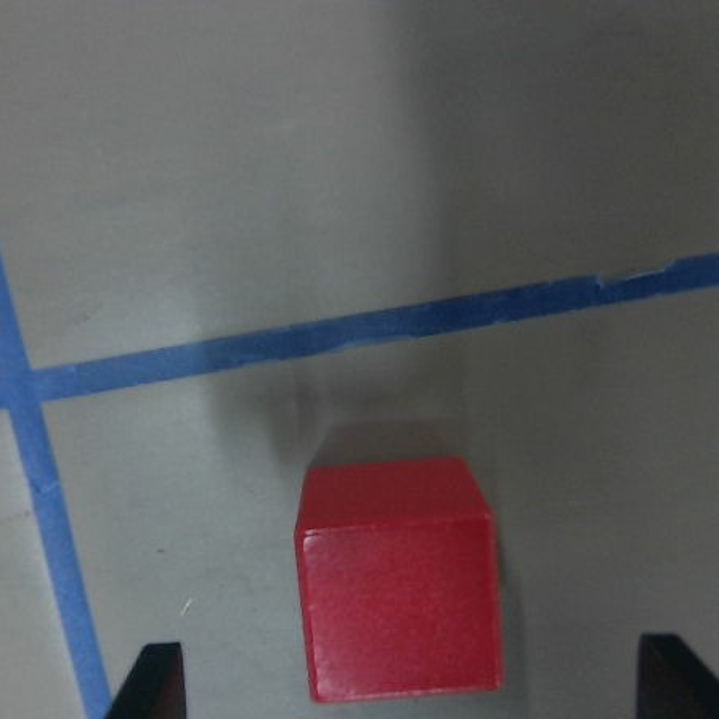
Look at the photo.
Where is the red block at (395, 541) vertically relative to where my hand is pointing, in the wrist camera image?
Up: 0.9in
